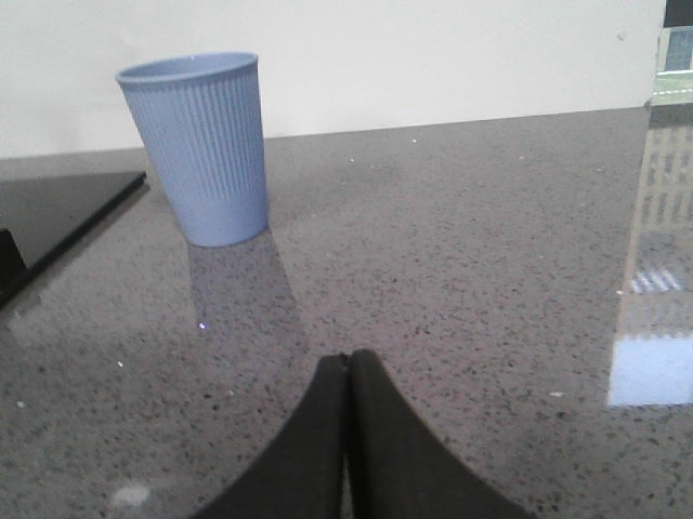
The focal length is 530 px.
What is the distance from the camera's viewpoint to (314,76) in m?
0.528

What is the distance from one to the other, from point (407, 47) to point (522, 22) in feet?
0.349

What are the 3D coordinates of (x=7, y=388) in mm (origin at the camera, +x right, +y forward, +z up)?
(-152, 236, -62)

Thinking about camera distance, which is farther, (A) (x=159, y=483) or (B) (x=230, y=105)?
(B) (x=230, y=105)

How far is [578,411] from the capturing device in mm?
191

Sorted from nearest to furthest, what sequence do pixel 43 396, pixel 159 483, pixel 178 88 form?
1. pixel 159 483
2. pixel 43 396
3. pixel 178 88

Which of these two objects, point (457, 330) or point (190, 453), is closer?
point (190, 453)

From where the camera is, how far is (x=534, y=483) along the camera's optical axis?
167mm

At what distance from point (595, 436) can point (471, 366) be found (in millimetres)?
52

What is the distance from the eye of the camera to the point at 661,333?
8.80 inches

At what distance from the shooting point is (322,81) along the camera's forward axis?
20.85 inches

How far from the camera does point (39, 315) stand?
0.948ft

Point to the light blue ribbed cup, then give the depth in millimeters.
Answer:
[200,146], 297 millimeters

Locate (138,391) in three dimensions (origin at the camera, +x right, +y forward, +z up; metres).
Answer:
(-0.089, 0.224, -0.060)

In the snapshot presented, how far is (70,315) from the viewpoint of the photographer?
28.5 cm

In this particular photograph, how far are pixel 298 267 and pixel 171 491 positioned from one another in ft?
0.485

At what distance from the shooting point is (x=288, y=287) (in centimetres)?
28.7

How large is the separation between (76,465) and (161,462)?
0.032 metres
